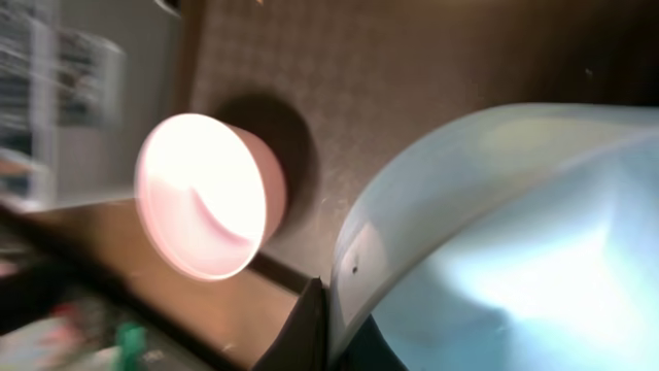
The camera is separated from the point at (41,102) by 21 centimeters.
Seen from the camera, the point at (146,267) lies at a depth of 35 centimeters.
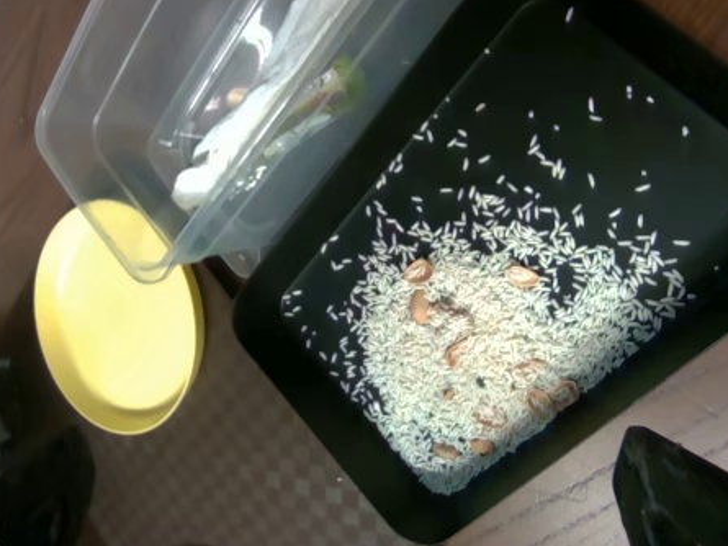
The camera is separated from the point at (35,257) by 48 centimeters.
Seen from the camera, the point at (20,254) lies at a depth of 49 centimeters.
